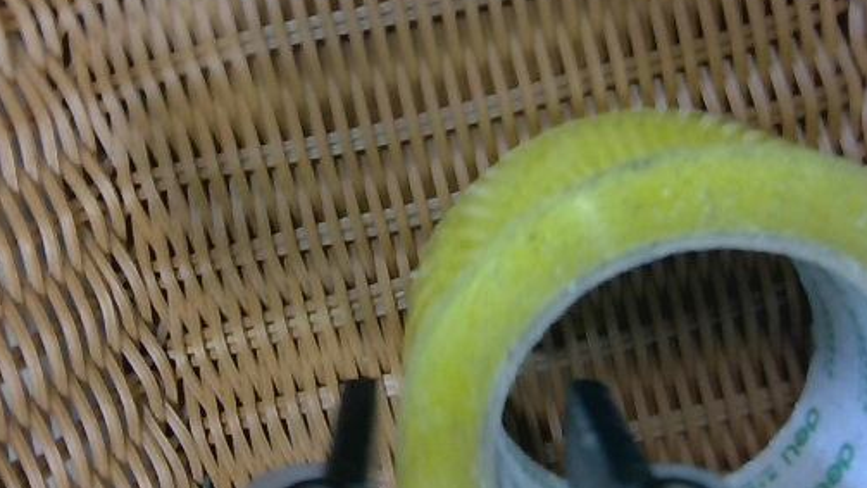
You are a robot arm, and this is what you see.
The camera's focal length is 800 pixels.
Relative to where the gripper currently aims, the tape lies one inch to the right and two inches up.
